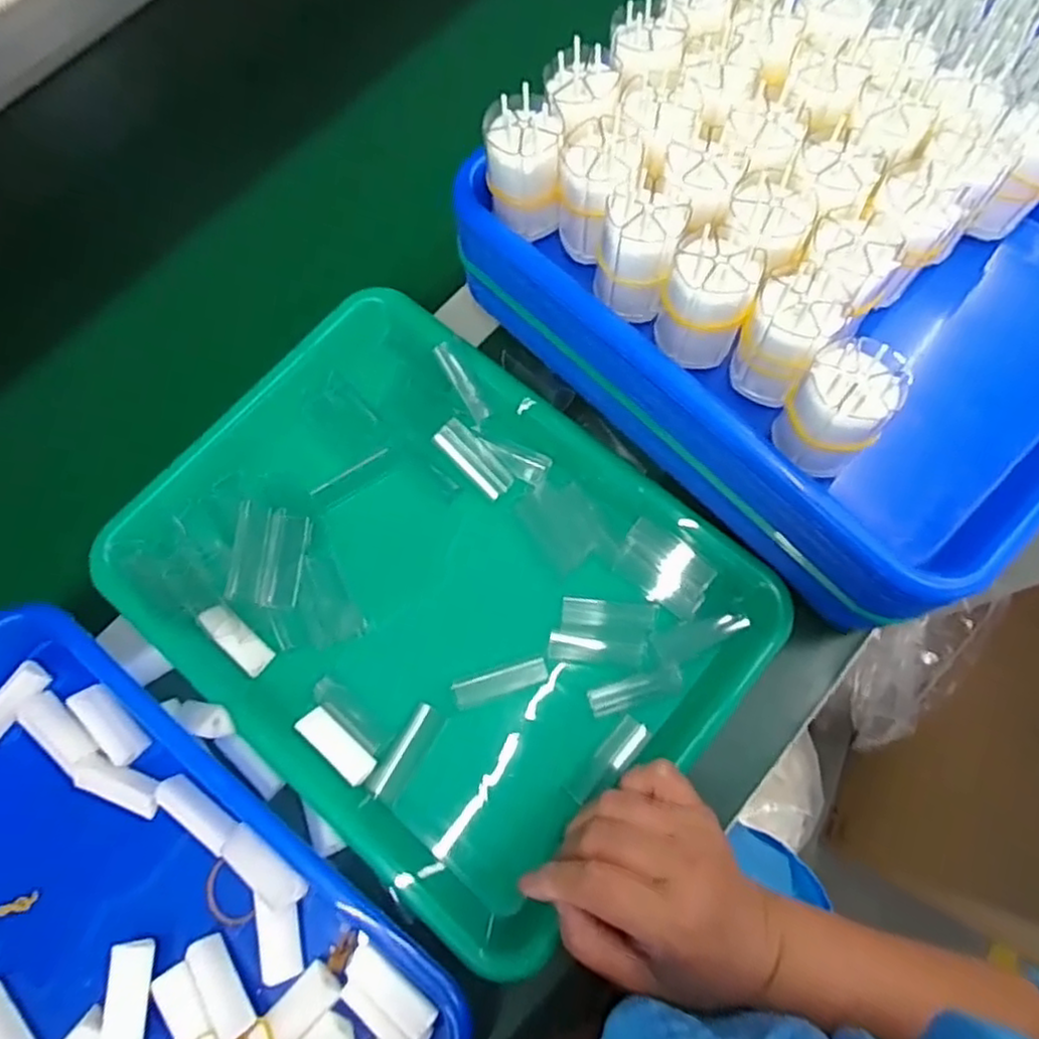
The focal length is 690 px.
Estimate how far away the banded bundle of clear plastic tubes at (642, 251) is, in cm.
34.0
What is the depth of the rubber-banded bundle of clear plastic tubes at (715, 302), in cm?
33.2
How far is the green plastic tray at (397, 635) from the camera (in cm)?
39.9
